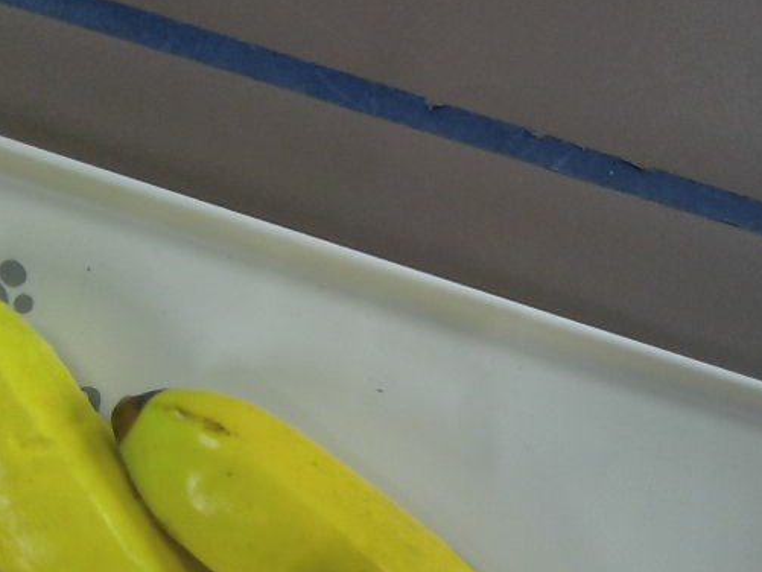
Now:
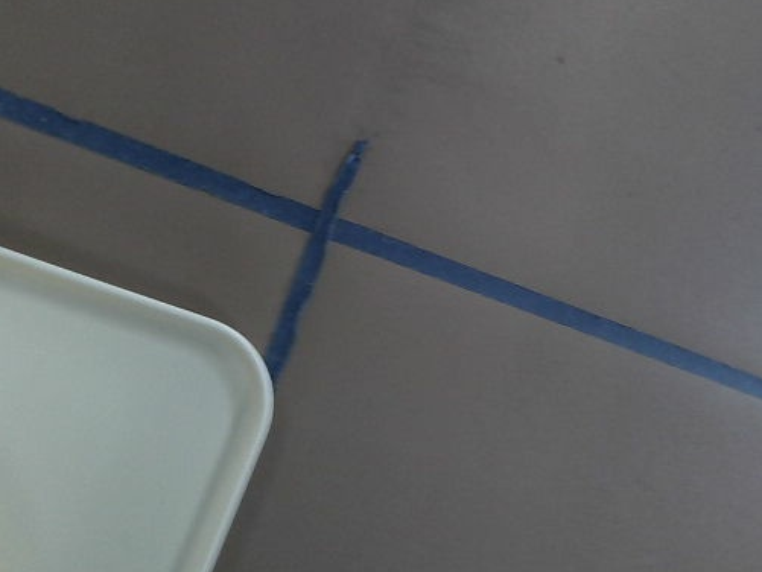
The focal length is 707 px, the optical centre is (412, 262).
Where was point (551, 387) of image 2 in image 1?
out of view
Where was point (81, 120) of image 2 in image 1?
[651, 169]
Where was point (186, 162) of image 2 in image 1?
out of view
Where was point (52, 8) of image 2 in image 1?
[607, 38]
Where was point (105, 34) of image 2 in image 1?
[666, 61]
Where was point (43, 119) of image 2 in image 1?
[611, 172]
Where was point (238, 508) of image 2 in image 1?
out of view
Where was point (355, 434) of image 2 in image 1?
out of view
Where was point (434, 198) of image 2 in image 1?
out of view
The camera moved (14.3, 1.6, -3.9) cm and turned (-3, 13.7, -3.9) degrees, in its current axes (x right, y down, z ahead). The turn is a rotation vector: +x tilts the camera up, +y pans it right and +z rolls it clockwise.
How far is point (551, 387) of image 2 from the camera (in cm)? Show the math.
Same point in image 1: out of view, so can't triangulate
Depth ≈ 32.3 cm
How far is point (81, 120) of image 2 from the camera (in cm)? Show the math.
Same point in image 1: (651, 169)
Lens distortion: small
With the camera's turn undone = (651, 169) rotated by (3, -13.7, 3.9) degrees = (481, 147)
Shift in x = 481 − 81 = 400 px
Pixels from centre = 481 − 412 = 69 px
Depth = (focal length × move right − pixels from centre × move ahead) / shift = (707 × 14.3 − 69 × (-3.9)) / 400 = (10110.1 − (-269.1)) / 400 = 10379.2 / 400 = 25.9 cm
